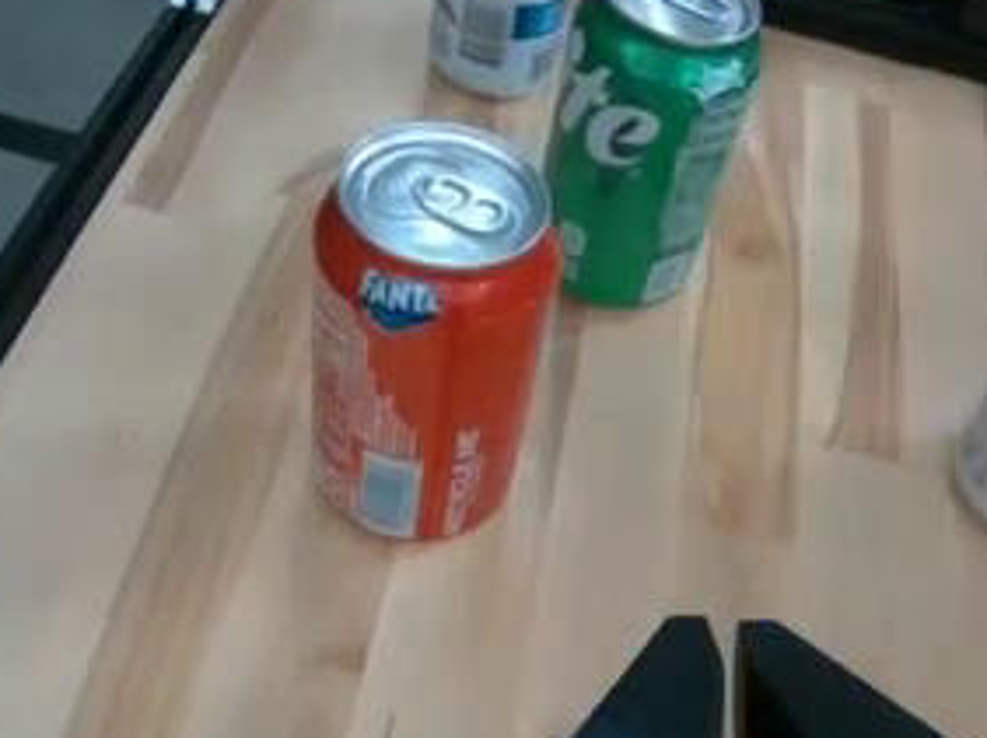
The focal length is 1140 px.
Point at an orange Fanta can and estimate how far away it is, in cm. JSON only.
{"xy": [435, 334], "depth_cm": 28.6}
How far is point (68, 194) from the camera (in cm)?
42.2
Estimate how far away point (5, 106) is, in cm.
162.5
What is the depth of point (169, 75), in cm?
47.3
